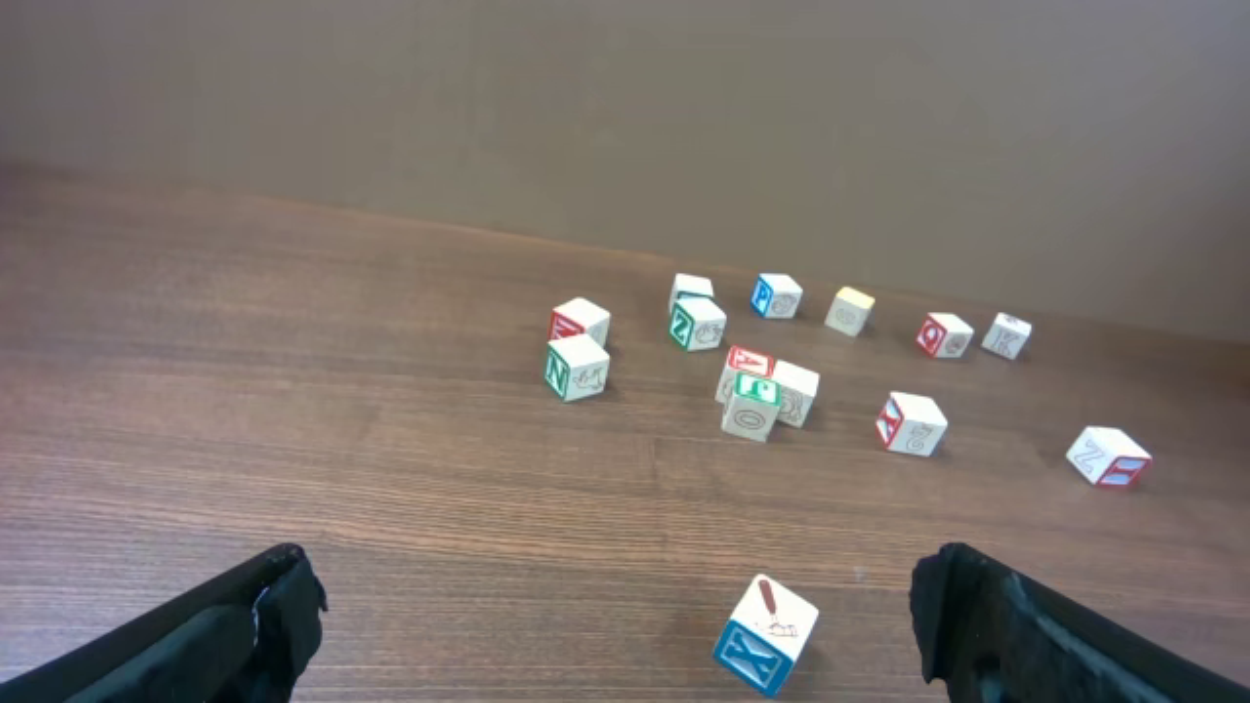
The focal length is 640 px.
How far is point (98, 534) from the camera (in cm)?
26.8
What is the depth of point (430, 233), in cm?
57.5
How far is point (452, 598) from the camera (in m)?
0.275
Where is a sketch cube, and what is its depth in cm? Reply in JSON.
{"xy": [778, 293], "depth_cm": 54.4}
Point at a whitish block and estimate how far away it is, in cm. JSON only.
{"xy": [1108, 457], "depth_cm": 43.2}
